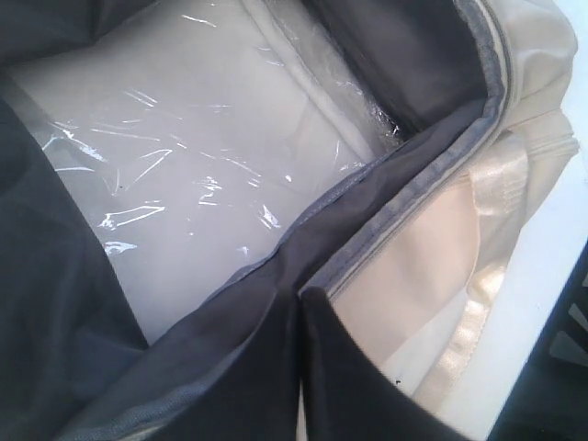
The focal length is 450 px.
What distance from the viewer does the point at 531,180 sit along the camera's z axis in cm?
27.3

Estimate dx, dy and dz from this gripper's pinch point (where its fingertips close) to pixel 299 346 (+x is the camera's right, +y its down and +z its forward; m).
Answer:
(0.000, -0.003, -0.029)

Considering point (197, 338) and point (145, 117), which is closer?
point (197, 338)

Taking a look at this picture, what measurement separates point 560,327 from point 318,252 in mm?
500

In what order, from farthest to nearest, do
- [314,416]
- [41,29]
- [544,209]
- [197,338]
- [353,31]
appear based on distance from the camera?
1. [544,209]
2. [353,31]
3. [41,29]
4. [197,338]
5. [314,416]

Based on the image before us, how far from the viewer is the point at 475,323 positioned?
1.066 feet

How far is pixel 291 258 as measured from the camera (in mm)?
199

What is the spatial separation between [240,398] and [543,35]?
27.6cm

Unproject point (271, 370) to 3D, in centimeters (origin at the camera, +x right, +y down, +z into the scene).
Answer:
(-0.4, 2.9, 7.8)

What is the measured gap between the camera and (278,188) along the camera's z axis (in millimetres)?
300

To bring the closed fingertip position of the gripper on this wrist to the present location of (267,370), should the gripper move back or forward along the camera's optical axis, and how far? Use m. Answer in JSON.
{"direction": "back", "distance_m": 0.041}

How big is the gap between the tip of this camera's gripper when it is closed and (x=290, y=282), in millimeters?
72

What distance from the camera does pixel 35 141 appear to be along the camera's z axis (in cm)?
22.3

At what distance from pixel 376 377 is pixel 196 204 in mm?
222

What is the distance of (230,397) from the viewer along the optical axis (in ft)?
0.230

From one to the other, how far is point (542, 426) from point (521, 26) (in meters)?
0.378

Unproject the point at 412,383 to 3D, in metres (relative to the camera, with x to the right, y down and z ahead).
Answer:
(0.083, 0.128, 0.319)

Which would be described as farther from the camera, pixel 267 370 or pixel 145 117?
pixel 145 117

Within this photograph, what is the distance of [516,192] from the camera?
26.1cm

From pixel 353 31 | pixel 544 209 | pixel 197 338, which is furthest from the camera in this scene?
pixel 544 209

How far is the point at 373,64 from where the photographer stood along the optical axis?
326 mm

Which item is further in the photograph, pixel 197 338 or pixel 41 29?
pixel 41 29

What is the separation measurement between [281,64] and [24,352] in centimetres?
24.1

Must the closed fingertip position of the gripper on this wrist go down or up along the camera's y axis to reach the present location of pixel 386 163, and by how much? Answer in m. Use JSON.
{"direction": "up", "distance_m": 0.051}

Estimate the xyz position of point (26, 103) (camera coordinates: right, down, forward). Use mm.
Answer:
(-158, -57, 270)

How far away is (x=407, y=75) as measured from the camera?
1.025 ft

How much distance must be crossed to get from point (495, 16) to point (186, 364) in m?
0.236
